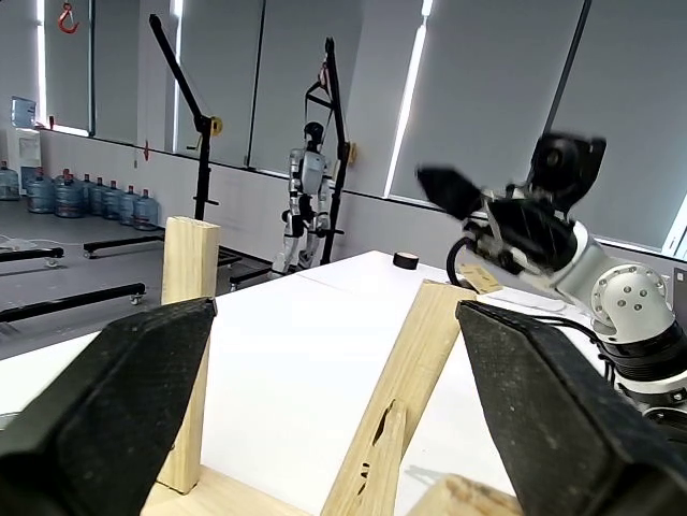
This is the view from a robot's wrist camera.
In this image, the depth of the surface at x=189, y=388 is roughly 8.3 centimeters.
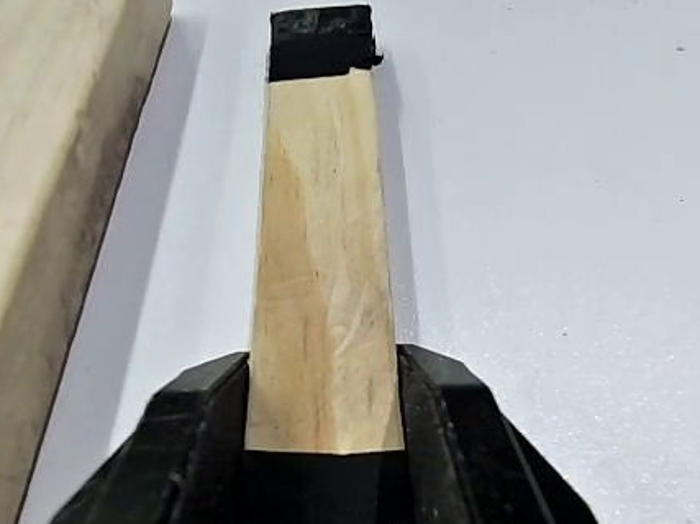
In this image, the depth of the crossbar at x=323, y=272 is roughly 10.9 centimeters.
